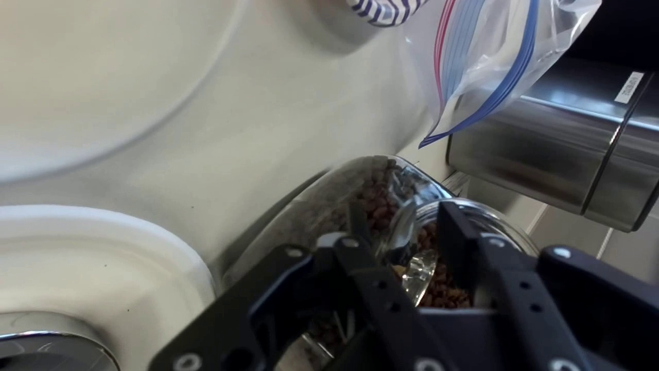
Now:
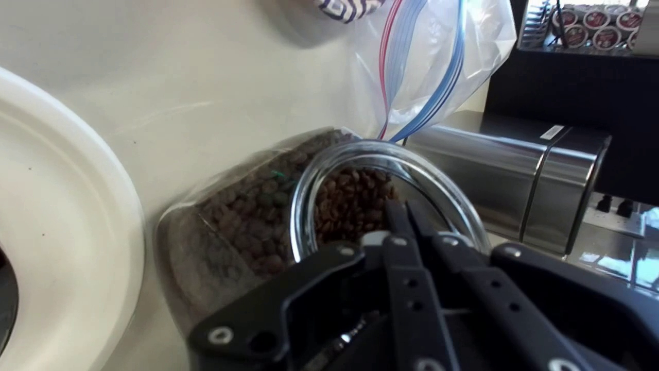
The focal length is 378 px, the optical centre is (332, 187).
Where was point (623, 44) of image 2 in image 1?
out of view
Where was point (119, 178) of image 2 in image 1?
[185, 256]
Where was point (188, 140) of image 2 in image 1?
[241, 187]
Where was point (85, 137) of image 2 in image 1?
[149, 234]
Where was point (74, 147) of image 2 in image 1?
[141, 245]
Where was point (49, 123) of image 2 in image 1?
[115, 235]
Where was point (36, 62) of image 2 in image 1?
[89, 171]
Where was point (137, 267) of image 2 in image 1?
hidden
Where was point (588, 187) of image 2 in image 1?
out of view
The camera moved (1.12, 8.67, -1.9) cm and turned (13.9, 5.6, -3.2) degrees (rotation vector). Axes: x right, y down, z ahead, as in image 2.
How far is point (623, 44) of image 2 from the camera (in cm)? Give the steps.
In image 1: out of view, so can't triangulate
Depth ≈ 79.7 cm
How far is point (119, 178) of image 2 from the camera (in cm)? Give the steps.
In image 1: (185, 256)
Lens distortion: small
Corrected for the turn = (185, 256) rotated by (-13.9, -5.6, 3.2) degrees = (120, 352)
Shift in y = 352 - 178 = 174 px
Pixels from centre = 352 - 187 = 165 px
Depth = (focal length × move down - pixels from centre × move ahead) / shift = (378 × 8.67 - 165 × (-1.9)) / 174 = (3277.26 - (-313.5)) / 174 = 3590.76 / 174 = 20.6 cm
